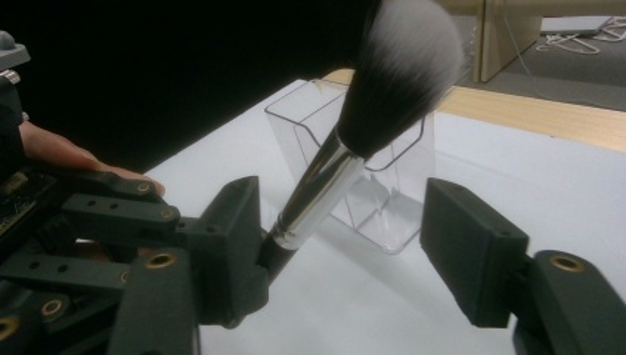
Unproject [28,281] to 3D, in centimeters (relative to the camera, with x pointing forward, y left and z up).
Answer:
(10.6, 9.4, -3.5)

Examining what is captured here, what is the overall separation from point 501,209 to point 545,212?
0.030 metres

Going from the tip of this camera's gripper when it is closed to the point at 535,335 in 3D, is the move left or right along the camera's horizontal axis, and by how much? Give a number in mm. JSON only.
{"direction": "right", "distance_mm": 34}

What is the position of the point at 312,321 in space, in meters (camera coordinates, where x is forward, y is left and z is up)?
(0.228, 0.000, -0.103)

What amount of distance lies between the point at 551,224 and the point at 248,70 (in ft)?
2.472

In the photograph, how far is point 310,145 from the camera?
24.4cm

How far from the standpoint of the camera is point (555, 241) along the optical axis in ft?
0.738

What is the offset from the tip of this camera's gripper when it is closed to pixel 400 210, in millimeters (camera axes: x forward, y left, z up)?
(119, -55, -18)

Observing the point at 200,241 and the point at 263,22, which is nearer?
the point at 200,241

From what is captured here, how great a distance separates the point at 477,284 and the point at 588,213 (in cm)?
23.2

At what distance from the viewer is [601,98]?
1361mm

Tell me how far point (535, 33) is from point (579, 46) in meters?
0.223

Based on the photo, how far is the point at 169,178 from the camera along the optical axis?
42.6cm

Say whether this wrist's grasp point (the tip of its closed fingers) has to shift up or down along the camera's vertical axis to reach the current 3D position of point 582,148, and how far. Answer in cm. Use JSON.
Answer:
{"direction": "up", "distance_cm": 3.2}

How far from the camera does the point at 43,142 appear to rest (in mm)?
141

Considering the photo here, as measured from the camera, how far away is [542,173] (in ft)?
0.895

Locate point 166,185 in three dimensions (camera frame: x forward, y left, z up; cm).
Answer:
(41.4, 18.9, -1.1)

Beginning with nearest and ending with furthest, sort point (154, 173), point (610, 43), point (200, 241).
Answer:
point (200, 241) → point (154, 173) → point (610, 43)

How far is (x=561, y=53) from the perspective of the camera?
1690mm

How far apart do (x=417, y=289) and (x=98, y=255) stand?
0.195 m

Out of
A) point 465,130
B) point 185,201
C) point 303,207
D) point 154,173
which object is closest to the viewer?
point 303,207

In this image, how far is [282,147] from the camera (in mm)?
291

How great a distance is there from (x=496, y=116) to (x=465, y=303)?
1.217 feet

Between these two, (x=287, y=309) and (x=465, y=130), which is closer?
(x=287, y=309)

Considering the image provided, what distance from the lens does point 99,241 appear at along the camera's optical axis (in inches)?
5.60

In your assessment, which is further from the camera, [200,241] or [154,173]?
[154,173]

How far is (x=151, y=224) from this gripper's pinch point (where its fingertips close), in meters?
0.080
